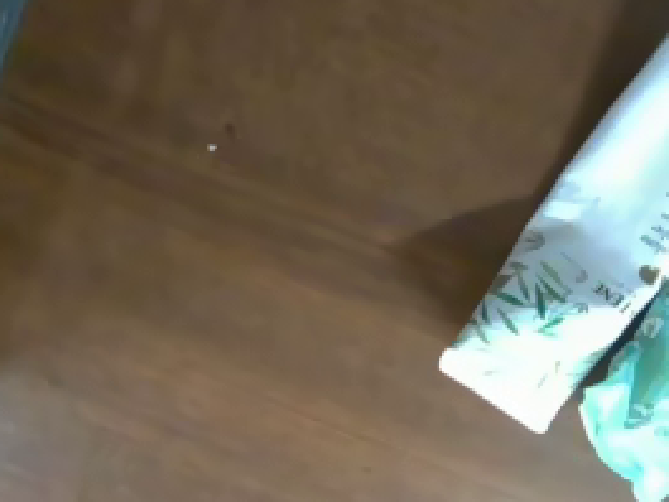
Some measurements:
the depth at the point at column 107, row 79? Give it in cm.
35.8 cm
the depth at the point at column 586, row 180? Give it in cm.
34.3 cm
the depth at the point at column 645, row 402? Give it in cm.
31.6 cm
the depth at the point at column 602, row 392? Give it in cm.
32.0 cm
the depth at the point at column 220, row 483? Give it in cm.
37.1 cm
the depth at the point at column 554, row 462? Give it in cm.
36.8 cm
